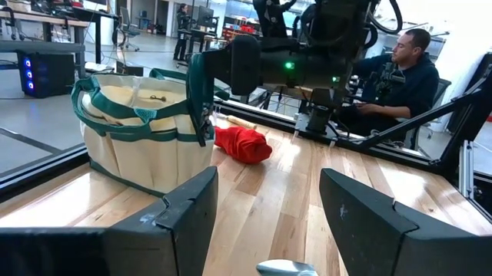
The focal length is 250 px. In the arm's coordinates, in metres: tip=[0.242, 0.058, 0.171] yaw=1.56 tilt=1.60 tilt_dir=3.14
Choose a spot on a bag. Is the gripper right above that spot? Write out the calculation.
Bag: at (142, 114)
Where the gripper would land: below the picture
Offset right in the picture ~ -0.134 m
Offset up in the picture ~ 0.200 m
Picture right, in the arm's axes = (cos(yaw), sin(yaw)) = (cos(1.56), sin(1.56)) = (0.011, 1.000)
Picture up, in the arm's axes = (-sin(yaw), cos(yaw)) = (-1.000, 0.011)
Move = offset right * picture right + offset up * picture up = -0.134 * (0.011, 1.000) + 0.200 * (-1.000, 0.011) = (-0.201, -0.132) m
Goal = tip + move = (0.242, 0.058) + (-0.201, -0.132) = (0.041, -0.074) m
Length of the move = sqrt((-0.201)**2 + (-0.132)**2) = 0.240 m
Lined up (within 0.02 m)? 0.240 >= 0.02, so no
